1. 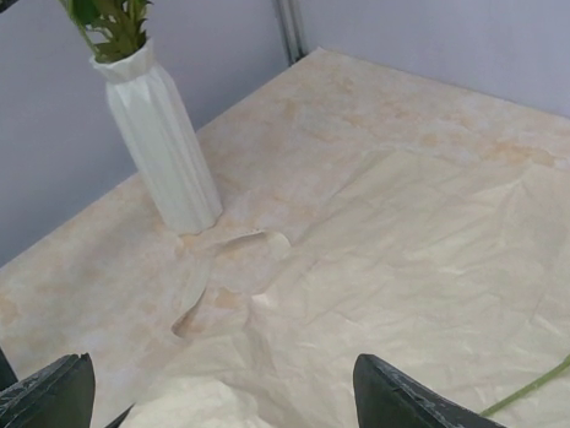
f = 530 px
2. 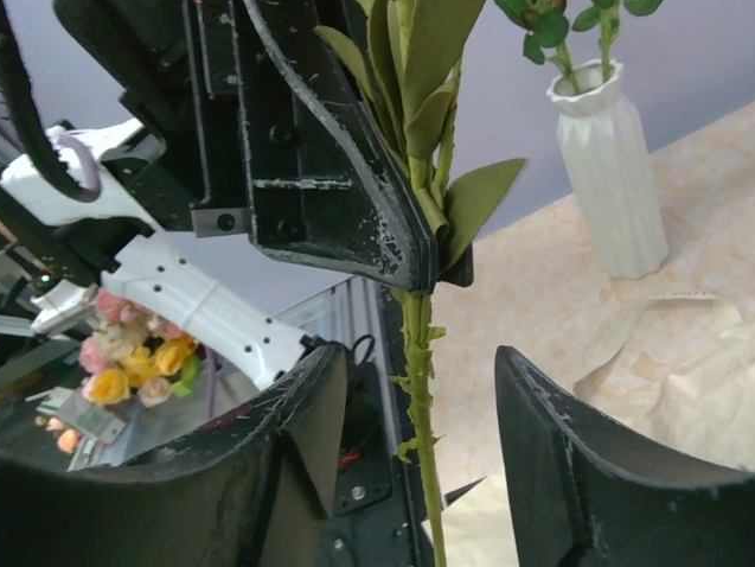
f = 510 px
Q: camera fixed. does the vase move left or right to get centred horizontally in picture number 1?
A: Right
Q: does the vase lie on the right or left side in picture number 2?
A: Right
